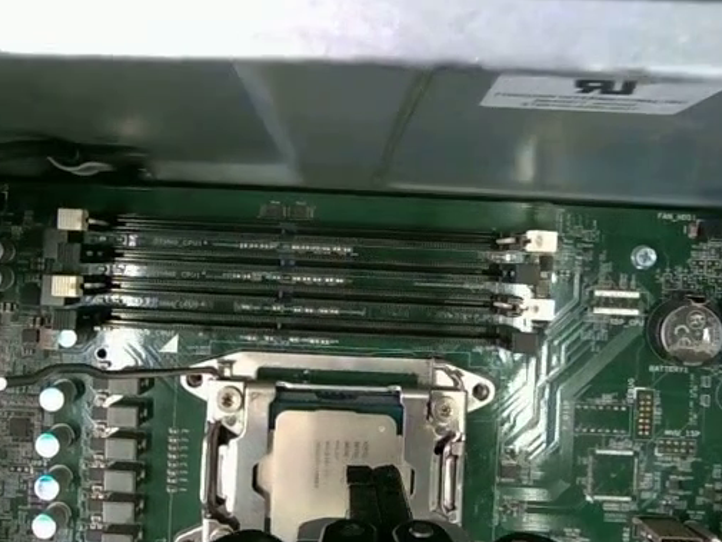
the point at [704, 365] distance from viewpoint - 190 millimetres
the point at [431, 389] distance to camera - 183 millimetres
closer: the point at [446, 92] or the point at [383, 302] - the point at [446, 92]
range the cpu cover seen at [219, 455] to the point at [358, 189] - 97 millimetres
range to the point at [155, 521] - 185 millimetres
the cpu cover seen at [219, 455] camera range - 180 millimetres
